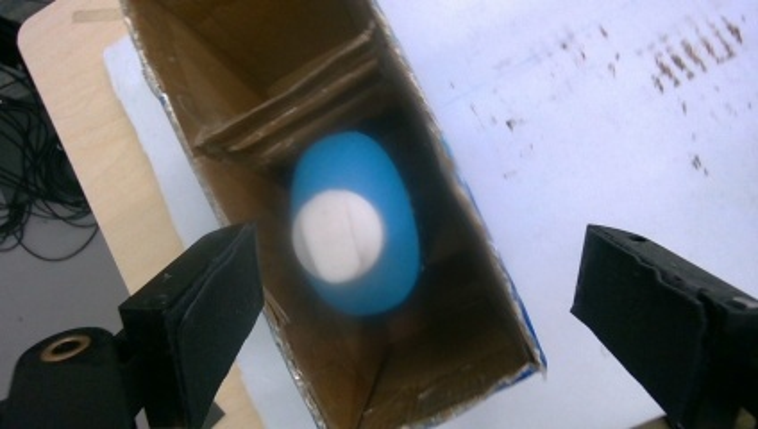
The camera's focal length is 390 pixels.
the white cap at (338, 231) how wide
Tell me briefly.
The white cap at (338, 231): about 0.031 m.

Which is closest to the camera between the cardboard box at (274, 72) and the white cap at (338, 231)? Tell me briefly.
Closer: the white cap

